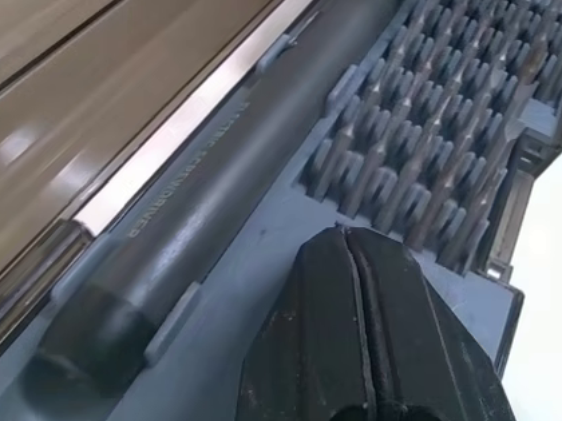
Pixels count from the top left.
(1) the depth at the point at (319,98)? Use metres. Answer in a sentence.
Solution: The point at (319,98) sits about 0.127m away.
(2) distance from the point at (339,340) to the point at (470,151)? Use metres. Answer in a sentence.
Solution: My estimate is 0.080m.
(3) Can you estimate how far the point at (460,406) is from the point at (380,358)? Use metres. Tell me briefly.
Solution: Close to 0.010m.
